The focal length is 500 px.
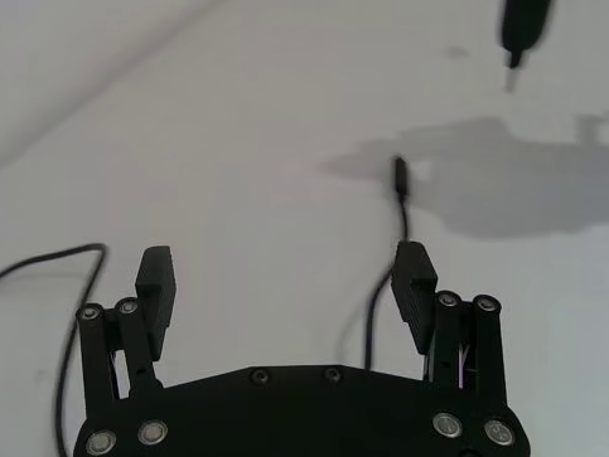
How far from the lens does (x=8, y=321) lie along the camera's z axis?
39.0cm

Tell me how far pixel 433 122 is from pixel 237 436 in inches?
15.82

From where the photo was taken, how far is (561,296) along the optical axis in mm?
308

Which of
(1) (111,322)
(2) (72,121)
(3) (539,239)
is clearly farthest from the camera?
(2) (72,121)

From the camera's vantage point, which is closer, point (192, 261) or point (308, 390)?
point (308, 390)

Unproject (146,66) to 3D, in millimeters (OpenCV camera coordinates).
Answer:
(-192, -199, 592)

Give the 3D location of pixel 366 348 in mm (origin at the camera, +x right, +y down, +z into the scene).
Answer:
(40, 78, 325)

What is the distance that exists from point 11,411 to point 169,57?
43.7 cm

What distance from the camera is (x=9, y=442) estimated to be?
323mm

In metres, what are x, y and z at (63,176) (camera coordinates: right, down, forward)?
(-0.241, -0.052, 0.479)

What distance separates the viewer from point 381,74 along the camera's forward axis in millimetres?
525

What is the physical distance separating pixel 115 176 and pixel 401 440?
17.02 inches

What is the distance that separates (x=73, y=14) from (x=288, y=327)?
393mm

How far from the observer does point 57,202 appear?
0.46 meters

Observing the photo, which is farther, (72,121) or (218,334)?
(72,121)

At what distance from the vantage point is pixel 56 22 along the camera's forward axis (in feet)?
1.56

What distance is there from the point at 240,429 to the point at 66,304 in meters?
0.34

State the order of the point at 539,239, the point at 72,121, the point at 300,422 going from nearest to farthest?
the point at 300,422
the point at 539,239
the point at 72,121

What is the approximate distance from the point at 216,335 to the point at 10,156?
0.30 metres

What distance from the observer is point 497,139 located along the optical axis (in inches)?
16.52

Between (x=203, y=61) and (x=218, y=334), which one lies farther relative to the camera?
(x=203, y=61)

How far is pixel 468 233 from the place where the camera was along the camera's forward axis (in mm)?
361

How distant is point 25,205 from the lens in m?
0.46
